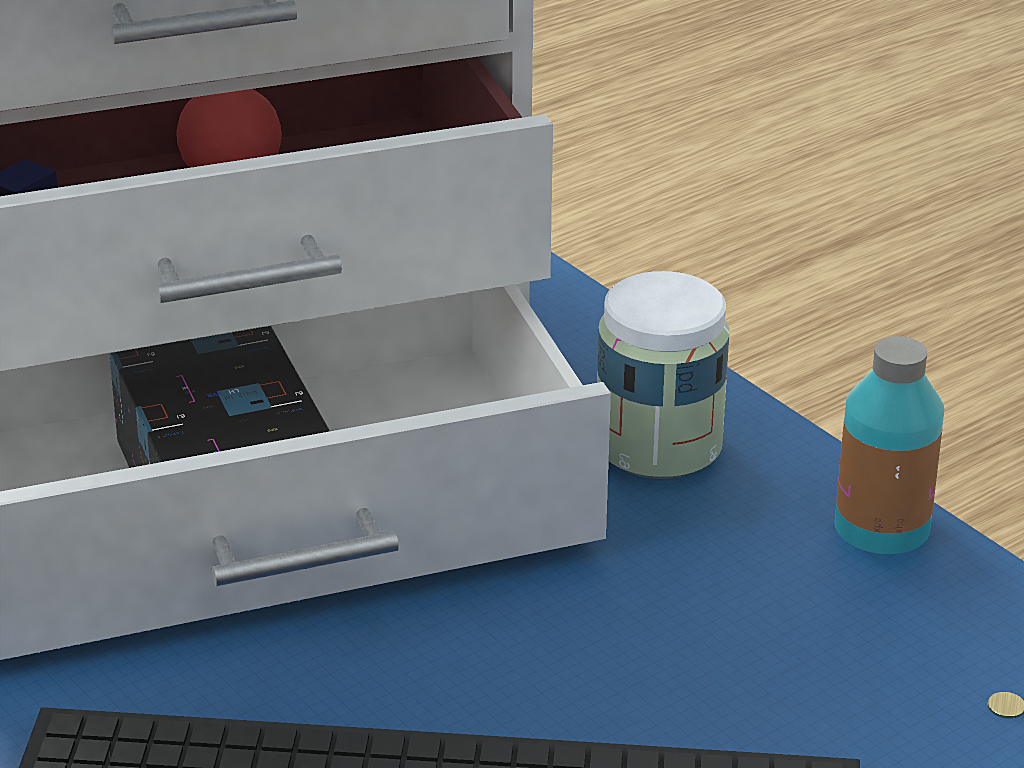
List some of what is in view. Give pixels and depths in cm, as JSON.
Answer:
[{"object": "bottle", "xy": [890, 452], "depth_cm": 147.5}, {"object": "coin", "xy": [1006, 705], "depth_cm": 139.8}]

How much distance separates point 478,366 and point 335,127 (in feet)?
0.59

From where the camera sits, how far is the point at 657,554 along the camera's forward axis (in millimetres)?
1513

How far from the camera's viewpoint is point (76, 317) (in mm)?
1426

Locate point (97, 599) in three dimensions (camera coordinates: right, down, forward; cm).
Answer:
(-22.6, 11.7, 140.4)

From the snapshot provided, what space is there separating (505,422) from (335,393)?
8.74 inches

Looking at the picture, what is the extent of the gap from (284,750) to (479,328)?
0.39m

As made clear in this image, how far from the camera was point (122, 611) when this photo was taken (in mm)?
1414

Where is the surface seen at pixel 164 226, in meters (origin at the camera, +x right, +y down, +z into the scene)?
(-0.190, -0.086, 1.414)

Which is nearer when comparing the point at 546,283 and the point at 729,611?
the point at 729,611

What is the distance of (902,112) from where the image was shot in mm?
3847

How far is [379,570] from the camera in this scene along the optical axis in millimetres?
1458

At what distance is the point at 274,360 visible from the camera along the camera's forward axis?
1532mm

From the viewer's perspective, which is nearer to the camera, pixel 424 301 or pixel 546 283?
pixel 424 301

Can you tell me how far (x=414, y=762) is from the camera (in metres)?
1.33

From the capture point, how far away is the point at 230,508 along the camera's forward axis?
4.598ft

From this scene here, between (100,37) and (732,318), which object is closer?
(100,37)

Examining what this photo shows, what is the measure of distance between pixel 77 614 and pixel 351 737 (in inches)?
6.81
